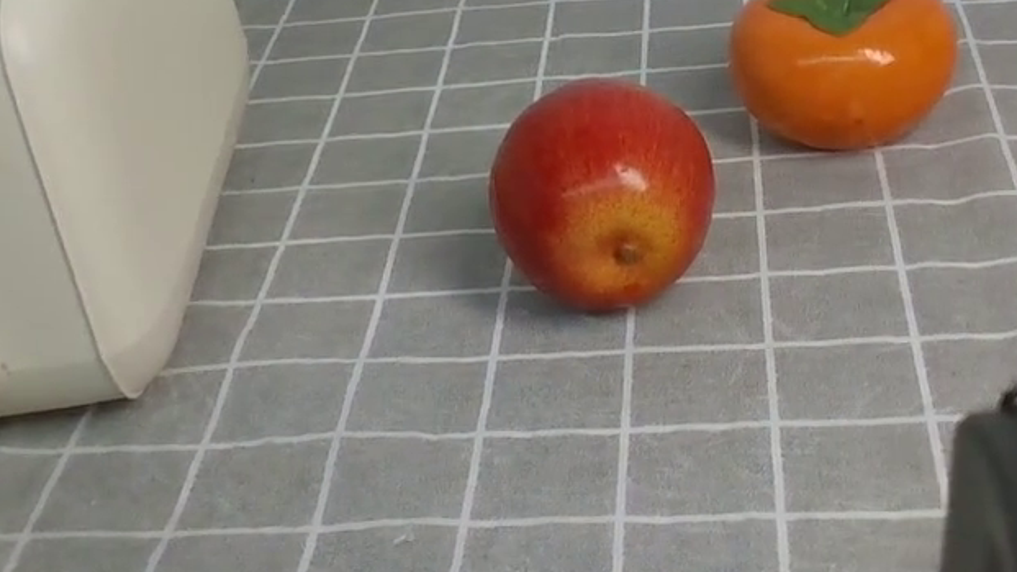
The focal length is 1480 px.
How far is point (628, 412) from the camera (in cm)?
49.6
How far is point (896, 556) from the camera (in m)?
0.43
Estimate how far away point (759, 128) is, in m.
0.63
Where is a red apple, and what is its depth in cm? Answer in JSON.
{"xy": [603, 171], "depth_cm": 50.1}
